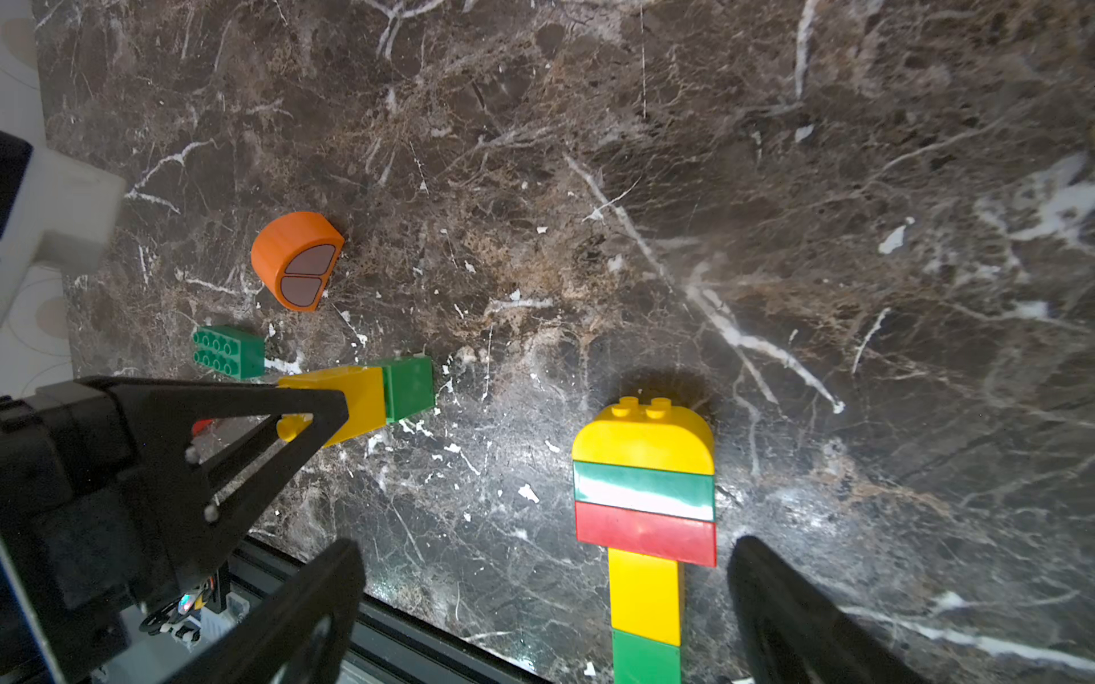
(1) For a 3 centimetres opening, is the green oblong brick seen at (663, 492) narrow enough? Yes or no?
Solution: yes
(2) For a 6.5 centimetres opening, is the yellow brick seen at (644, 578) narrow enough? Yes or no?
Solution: yes
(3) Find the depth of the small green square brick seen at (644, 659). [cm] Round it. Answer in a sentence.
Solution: Seen from the camera, the small green square brick seen at (644, 659) lies at a depth of 18 centimetres.
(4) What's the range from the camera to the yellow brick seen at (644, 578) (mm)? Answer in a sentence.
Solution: The camera sees the yellow brick seen at (644, 578) at a depth of 177 millimetres.
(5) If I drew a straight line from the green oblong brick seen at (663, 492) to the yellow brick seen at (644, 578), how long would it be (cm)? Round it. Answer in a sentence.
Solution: The vector from the green oblong brick seen at (663, 492) to the yellow brick seen at (644, 578) has a length of 4 centimetres.
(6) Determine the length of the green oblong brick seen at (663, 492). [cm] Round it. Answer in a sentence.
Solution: At its longest, the green oblong brick seen at (663, 492) measures roughly 6 centimetres.
